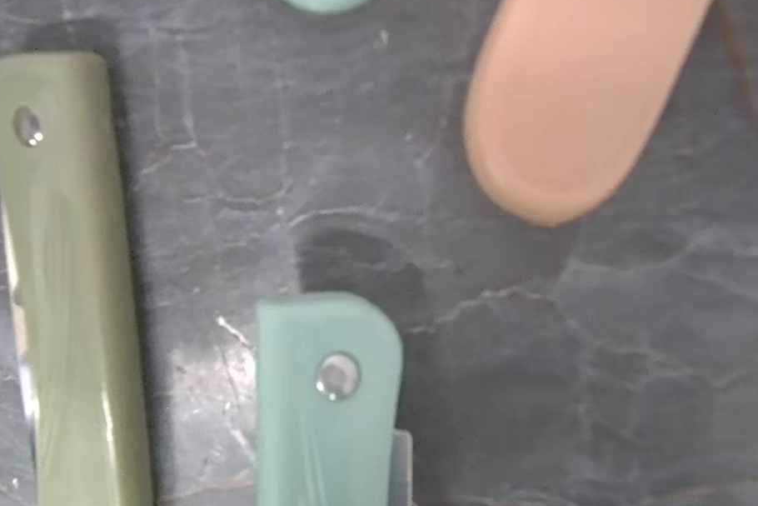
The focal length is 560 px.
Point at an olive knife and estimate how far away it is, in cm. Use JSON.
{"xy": [73, 326], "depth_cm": 9.6}
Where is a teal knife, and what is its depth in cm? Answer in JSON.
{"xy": [327, 497], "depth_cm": 8.3}
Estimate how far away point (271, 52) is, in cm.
8.5
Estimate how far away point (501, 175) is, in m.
0.074
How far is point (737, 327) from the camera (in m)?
0.077
